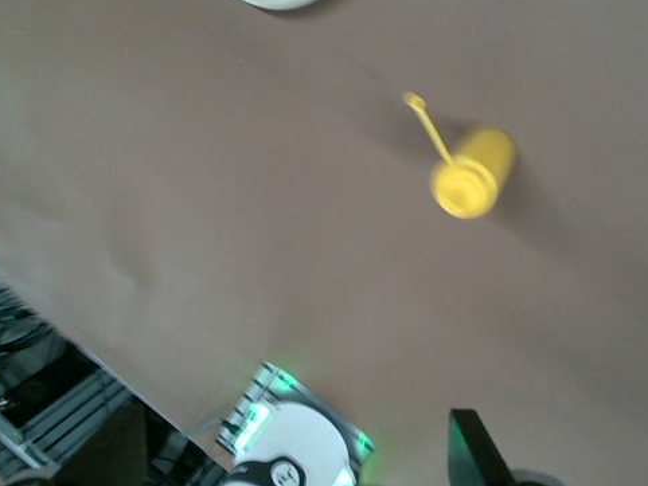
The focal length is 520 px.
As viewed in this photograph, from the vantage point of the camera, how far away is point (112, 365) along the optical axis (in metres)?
0.945

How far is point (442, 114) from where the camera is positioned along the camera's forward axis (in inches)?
21.01

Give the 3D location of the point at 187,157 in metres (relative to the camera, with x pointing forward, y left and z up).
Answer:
(0.712, 0.186, 0.117)

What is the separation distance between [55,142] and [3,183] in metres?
0.179

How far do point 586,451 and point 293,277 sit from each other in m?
0.402

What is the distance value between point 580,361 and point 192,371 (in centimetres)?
57.5

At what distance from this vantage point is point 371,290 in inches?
25.34

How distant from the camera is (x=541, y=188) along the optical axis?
20.17 inches

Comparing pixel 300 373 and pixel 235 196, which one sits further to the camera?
pixel 300 373

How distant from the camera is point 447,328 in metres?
0.611

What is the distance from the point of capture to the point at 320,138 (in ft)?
1.996

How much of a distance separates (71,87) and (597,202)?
2.367ft

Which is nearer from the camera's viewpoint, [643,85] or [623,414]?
[643,85]

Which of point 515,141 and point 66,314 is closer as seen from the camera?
point 515,141

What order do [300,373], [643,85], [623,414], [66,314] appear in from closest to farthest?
[643,85] < [623,414] < [300,373] < [66,314]

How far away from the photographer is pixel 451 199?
40.9cm

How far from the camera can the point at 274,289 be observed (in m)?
0.713

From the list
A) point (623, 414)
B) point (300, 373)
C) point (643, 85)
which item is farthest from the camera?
point (300, 373)

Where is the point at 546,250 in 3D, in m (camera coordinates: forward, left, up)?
(0.528, -0.229, -0.008)

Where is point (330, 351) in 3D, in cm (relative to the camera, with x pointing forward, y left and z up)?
(70.4, -0.8, -14.5)

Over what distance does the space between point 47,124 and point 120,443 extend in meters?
0.821

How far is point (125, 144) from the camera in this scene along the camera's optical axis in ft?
2.483

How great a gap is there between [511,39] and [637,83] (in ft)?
0.386
